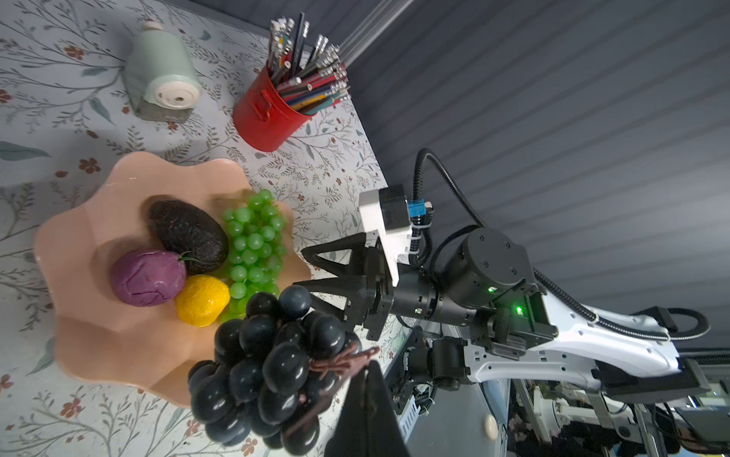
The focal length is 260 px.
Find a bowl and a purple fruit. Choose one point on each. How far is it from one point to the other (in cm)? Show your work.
Bowl: at (118, 341), depth ≈ 22.6 cm
Purple fruit: at (148, 273), depth ≈ 23.7 cm
Difference in the image plane ≈ 5.7 cm
Depth difference = 23.7 − 22.6 = 1.1 cm
Distance = √(difference in the image plane² + depth difference²) = √(5.7² + 1.1²) = 5.8 cm
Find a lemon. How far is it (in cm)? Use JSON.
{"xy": [203, 297], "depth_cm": 27.7}
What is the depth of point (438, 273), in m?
0.293
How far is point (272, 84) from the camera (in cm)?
36.2
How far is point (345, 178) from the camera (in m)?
0.619
